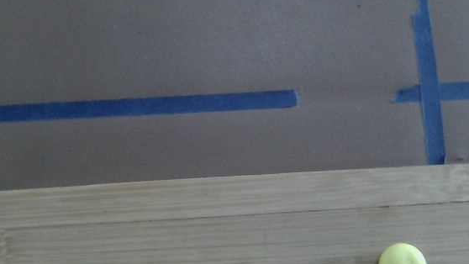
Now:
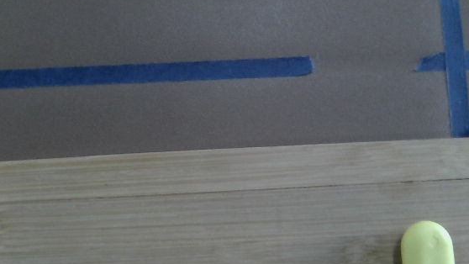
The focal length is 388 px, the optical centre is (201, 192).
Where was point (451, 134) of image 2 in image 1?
[427, 161]
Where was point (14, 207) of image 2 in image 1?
[21, 232]
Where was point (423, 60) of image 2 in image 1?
[399, 91]
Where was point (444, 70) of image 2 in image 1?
[419, 101]
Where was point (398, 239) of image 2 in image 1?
[377, 260]
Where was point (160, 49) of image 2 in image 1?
[156, 84]
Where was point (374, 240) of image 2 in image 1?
[354, 261]
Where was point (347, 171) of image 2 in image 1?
[328, 197]
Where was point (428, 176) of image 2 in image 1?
[403, 201]
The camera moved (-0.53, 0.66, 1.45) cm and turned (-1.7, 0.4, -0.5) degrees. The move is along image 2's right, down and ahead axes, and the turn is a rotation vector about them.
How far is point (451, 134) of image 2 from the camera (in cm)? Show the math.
Same point in image 1: (427, 161)
Lens distortion: small
With the camera's turn undone = (427, 161) rotated by (1.7, -0.4, 0.5) degrees = (424, 151)
Parallax in x = 424 - 451 = -27 px
Pixels from centre = 424 - 201 = 223 px
Depth = (focal length * move right - pixels from centre * move ahead) / parallax = (388 * (-0.53) - 223 * 1.45) / (-27) = (-205.64 - 323.35) / (-27) = -528.99 / (-27) = 19.6 cm
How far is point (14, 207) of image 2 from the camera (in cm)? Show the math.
Same point in image 1: (21, 232)
Lens distortion: small
With the camera's turn undone = (21, 232) rotated by (1.7, -0.4, 0.5) degrees = (18, 219)
Parallax in y = 219 - 207 = 12 px
Pixels from centre = 219 - 192 = 27 px
Depth = (focal length * move down - pixels from centre * move ahead) / parallax = (388 * 0.66 - 27 * 1.45) / 12 = (256.08 - 39.15) / 12 = 216.93 / 12 = 18.1 cm
